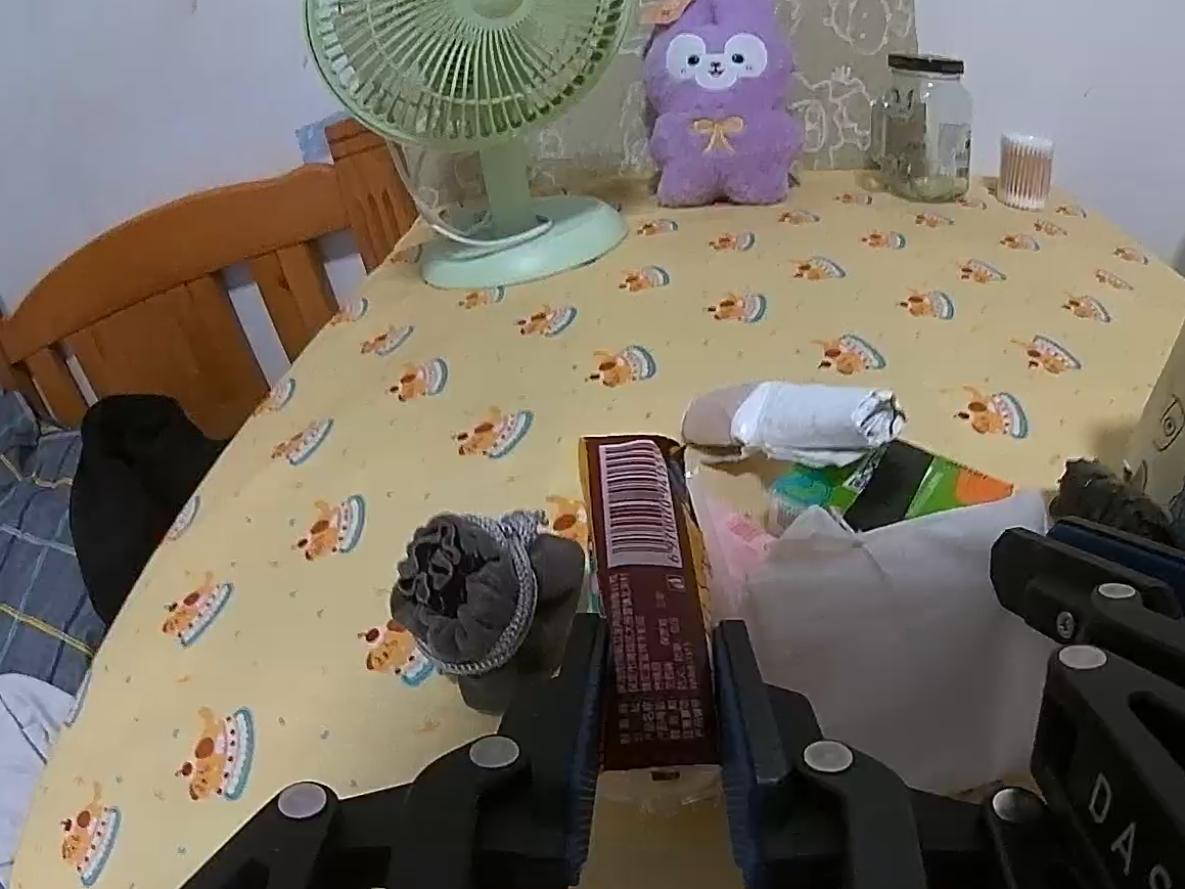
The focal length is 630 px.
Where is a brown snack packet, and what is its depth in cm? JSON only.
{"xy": [651, 606], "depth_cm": 11.3}
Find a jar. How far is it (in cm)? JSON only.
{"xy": [927, 125], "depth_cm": 46.4}
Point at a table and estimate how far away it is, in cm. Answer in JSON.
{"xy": [748, 289], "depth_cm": 38.3}
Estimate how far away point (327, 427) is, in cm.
31.8
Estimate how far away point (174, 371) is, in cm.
71.4
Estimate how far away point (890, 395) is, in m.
0.196
